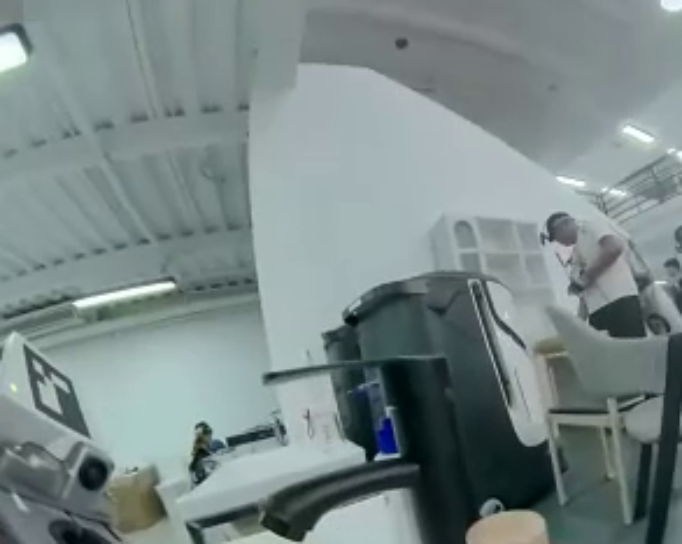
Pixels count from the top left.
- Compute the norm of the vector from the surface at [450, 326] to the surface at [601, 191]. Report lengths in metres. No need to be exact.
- 6.6 meters
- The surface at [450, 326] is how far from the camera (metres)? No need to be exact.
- 1.3 meters
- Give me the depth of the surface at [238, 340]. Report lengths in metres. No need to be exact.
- 4.8 meters
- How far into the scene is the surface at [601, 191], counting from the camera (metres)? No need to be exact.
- 5.7 meters
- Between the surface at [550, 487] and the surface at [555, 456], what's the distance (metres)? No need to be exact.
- 0.2 meters
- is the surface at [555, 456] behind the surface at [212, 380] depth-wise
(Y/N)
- N
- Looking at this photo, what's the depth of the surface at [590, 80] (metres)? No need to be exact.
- 5.1 meters
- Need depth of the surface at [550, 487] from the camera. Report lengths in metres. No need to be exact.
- 1.1 meters
